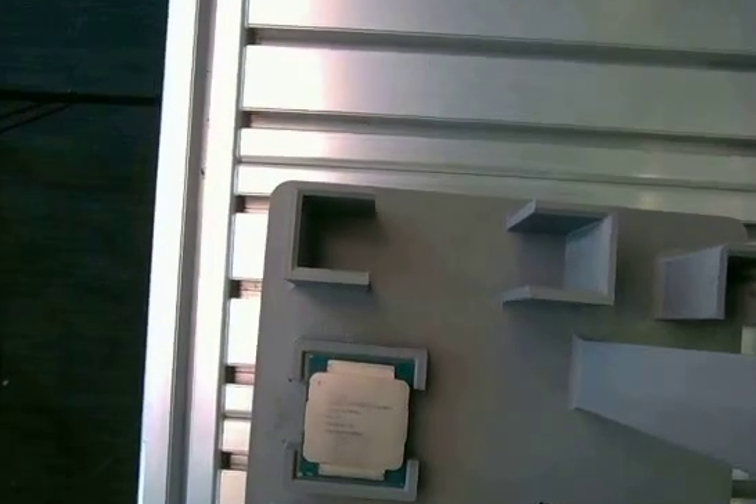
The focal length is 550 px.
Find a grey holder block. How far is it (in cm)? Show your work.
Pixel: (742, 283)
Edge pixels: (724, 245), (724, 317)
Size in the image = 317 - 245 = 72 px
Actual size ≈ 2.8 cm
Depth = focal length × actual size / size in the image = 550 × 2.8 / 72 = 21.4 cm
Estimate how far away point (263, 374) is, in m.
0.248
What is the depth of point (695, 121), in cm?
25.3
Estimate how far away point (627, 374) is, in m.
0.198
